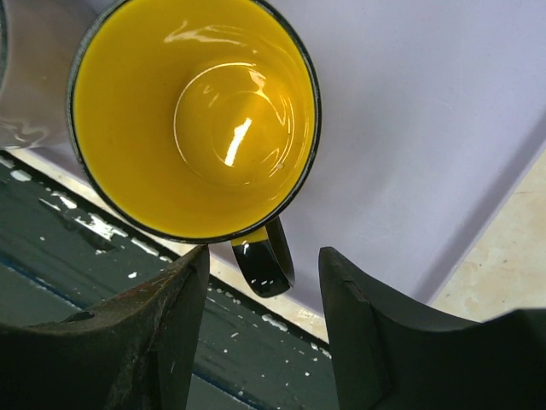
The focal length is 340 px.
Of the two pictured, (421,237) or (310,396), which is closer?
(421,237)

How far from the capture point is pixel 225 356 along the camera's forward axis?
0.225m

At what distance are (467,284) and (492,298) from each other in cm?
1.8

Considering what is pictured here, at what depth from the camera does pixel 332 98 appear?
0.189 meters

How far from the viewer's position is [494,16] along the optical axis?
0.575 ft

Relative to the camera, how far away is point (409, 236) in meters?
0.201

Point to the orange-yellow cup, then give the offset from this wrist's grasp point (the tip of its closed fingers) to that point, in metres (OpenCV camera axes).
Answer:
[192, 115], offset (-0.041, -0.071, 0.035)

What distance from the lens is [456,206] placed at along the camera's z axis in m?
0.196

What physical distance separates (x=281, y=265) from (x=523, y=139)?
0.159 meters

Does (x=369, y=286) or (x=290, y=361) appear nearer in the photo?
(x=369, y=286)

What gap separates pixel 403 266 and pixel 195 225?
0.138 metres

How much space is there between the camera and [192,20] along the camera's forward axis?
122 mm

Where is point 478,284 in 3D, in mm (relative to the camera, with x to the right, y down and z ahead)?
(128, 48, 207)

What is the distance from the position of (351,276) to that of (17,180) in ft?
0.727

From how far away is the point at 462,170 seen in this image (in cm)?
19.2

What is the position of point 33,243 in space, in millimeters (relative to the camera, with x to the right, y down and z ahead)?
(-158, 23, 218)

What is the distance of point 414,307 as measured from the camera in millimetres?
80

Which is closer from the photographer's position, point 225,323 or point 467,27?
point 467,27
